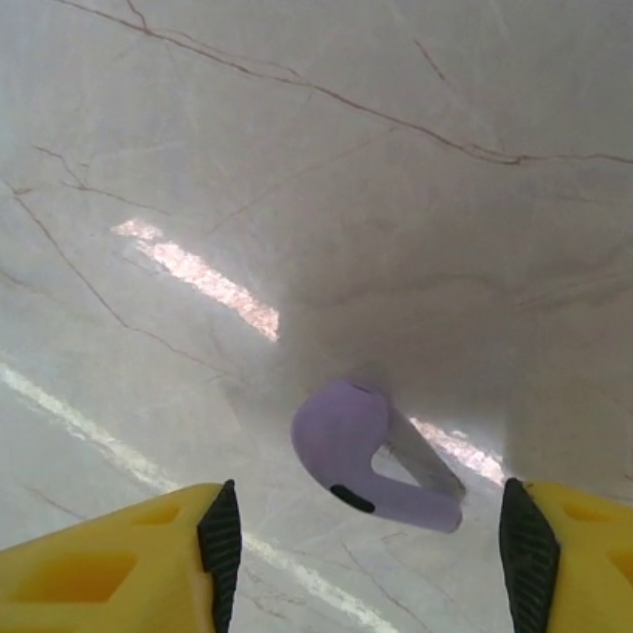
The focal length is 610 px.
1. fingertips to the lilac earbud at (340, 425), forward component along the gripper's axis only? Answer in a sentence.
Measured along the approach axis, the fingertips are short of the lilac earbud at (340, 425) by 0.4 in.
